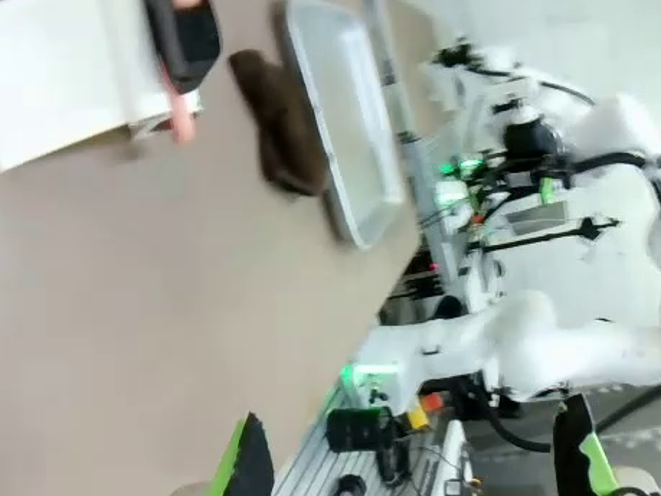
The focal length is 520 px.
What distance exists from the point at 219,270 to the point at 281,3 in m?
0.402

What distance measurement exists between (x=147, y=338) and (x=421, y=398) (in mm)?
940

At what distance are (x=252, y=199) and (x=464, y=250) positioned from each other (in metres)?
2.240

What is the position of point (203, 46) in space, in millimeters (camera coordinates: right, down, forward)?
(-61, -95, 231)

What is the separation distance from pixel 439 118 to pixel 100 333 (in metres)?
2.427

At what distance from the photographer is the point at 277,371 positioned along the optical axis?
0.518 metres

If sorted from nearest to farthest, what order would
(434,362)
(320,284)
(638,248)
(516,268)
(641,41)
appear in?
(320,284) → (434,362) → (641,41) → (638,248) → (516,268)

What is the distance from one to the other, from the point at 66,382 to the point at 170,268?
0.135m

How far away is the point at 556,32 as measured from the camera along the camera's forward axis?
3174mm

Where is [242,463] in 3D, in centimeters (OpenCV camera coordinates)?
(-2.0, 4.7, 10.7)

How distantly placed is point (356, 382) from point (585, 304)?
10.910 ft

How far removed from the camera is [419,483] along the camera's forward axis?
114.8cm

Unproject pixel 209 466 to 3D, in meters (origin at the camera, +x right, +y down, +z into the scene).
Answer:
(-0.102, 0.178, 0.396)

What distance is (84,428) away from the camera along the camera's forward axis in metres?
0.295

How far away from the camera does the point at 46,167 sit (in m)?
0.303

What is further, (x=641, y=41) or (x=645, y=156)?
(x=641, y=41)

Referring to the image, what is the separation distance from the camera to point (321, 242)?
660 mm

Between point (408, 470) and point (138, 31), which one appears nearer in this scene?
point (138, 31)

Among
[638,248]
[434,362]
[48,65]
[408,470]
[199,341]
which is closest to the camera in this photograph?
[48,65]

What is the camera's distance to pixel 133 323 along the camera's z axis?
1.167 feet

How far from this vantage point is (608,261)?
11.479 feet

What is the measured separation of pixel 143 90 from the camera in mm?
278

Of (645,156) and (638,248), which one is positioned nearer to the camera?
(645,156)
